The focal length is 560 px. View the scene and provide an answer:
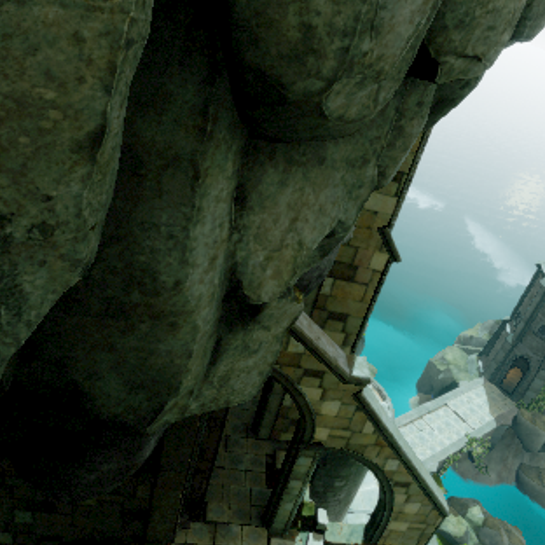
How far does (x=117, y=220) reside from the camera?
5154 millimetres

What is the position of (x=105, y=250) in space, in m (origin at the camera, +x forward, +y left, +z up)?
(5.29, 1.45, 0.16)

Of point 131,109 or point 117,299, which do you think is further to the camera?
point 117,299

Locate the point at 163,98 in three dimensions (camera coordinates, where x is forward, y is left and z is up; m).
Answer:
(4.70, 0.82, 1.35)

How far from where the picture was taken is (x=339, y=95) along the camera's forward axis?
4561mm

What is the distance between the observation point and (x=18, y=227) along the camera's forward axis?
3.77m

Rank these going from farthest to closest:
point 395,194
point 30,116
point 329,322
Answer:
point 329,322 > point 395,194 > point 30,116

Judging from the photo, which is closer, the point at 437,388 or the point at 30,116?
the point at 30,116

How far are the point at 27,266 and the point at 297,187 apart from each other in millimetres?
3163

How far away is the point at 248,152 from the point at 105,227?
1.53 m

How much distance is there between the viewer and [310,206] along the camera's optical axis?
6.57 m

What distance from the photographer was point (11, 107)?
3.30 meters

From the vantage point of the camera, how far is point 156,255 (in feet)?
17.8

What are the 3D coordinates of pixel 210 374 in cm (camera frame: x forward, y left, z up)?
(777, 81, -144)

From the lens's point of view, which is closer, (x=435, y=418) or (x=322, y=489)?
(x=322, y=489)

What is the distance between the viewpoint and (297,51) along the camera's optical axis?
4.06 meters

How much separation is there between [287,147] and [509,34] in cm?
254

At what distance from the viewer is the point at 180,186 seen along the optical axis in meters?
5.14

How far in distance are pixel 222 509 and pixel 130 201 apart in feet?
54.1

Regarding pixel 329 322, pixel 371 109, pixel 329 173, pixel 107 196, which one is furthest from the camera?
pixel 329 322

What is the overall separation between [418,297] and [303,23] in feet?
229

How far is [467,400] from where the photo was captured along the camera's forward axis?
132ft

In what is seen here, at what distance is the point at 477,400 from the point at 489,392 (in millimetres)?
2063
